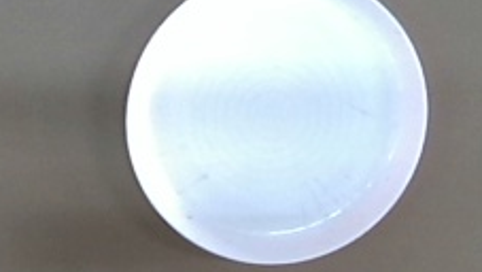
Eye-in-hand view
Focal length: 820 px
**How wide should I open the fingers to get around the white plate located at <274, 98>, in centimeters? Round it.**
Close to 18 centimeters.

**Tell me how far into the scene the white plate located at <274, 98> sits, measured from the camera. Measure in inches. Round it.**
The camera is 20 inches from the white plate located at <274, 98>.

